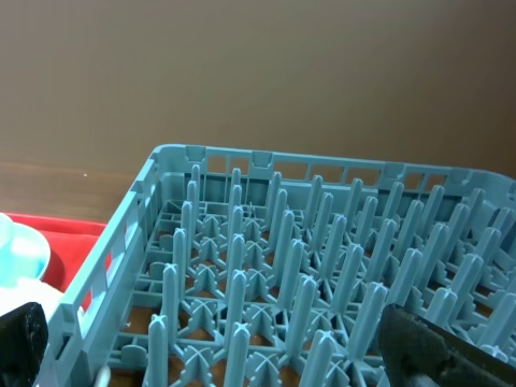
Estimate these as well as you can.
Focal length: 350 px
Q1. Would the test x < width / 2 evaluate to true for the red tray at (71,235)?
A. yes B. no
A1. A

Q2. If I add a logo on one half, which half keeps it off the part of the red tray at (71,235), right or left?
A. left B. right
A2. B

